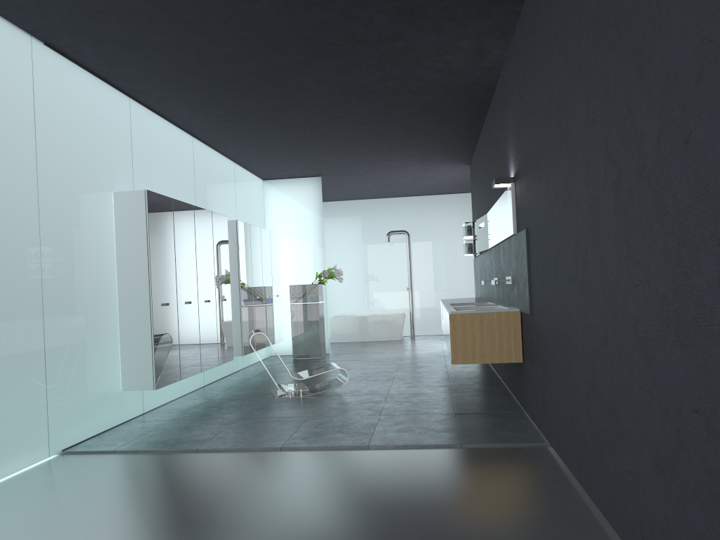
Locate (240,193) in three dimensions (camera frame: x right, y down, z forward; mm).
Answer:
(-2239, -1702, 11714)

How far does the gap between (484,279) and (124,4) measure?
7008 mm

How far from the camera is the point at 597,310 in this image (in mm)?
3507

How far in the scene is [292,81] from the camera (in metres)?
7.19

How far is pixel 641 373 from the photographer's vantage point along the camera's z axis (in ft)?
9.21

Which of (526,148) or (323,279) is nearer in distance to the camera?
(526,148)

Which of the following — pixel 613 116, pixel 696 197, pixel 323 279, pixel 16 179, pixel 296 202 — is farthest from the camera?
pixel 296 202

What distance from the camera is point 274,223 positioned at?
1334 centimetres

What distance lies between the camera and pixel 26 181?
5.44 m

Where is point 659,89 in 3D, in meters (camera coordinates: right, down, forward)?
(1.17, -0.76, 2.43)

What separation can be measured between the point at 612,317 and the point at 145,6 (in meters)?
4.39

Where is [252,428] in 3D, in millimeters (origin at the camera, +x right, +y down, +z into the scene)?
(-1091, 1475, 6342)

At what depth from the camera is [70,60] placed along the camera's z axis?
6.20m

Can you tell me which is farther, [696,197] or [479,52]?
[479,52]

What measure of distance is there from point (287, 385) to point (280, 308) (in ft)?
14.1

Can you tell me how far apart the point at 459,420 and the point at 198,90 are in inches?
188

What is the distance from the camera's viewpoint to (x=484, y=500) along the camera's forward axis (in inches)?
158

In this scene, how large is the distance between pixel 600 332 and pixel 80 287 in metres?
4.95

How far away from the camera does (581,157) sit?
12.1 feet

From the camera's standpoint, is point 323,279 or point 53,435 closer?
point 53,435

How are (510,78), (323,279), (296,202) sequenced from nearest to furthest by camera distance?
(510,78) → (323,279) → (296,202)

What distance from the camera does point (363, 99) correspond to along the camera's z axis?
799cm

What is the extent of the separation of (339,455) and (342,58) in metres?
4.01
